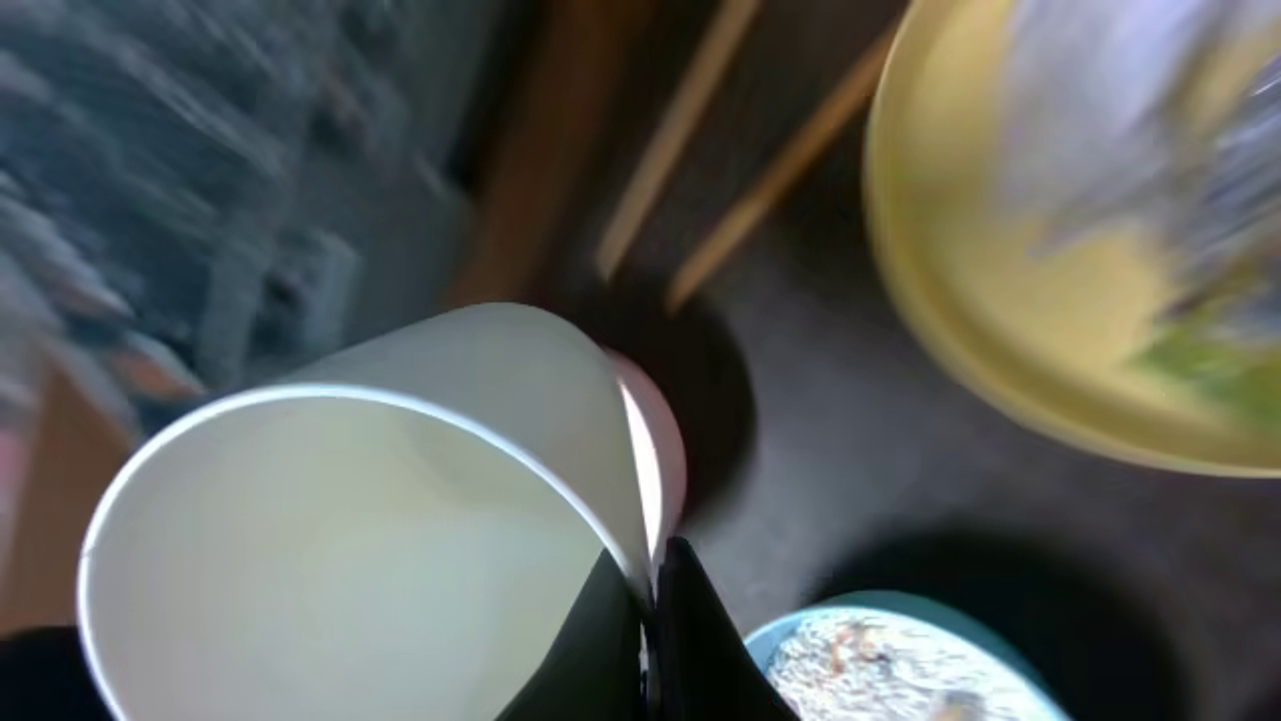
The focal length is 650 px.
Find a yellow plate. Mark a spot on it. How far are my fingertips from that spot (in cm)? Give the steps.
Where the fingertips would meet: pixel (633, 596), depth: about 9.5 cm
Yellow plate: pixel (1033, 323), depth: about 20.5 cm
Ahead = object depth - fingertip depth = 20.5 - 9.5 = 11.0 cm
Right of the fingertips: about 12.7 cm
Down from the fingertips: about -4.6 cm
Total distance = sqrt(ahead^2 + right^2 + down^2) = sqrt(11.0^2 + 12.7^2 + (-4.6)^2) = 17.4 cm
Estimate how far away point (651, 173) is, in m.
0.27
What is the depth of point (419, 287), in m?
0.33
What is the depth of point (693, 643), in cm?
6.4
